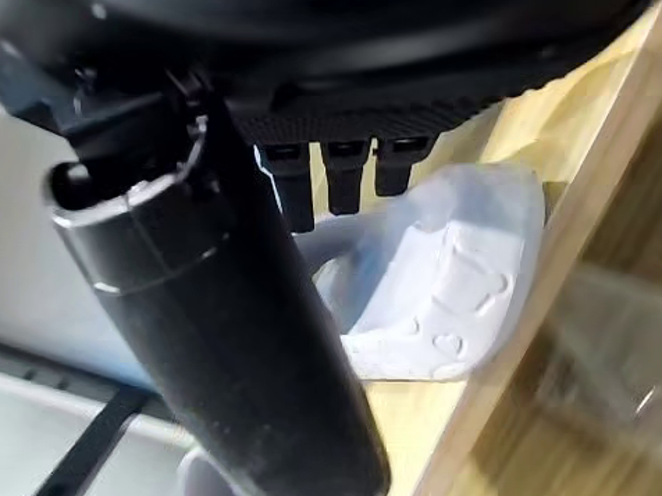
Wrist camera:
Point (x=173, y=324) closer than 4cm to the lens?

No

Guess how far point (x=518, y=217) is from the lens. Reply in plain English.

The camera is separated from point (x=518, y=217) by 10.9cm.

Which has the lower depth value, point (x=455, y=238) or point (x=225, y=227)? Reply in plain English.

Comparing point (x=455, y=238) and point (x=225, y=227), the smaller distance from the camera belongs to point (x=225, y=227).

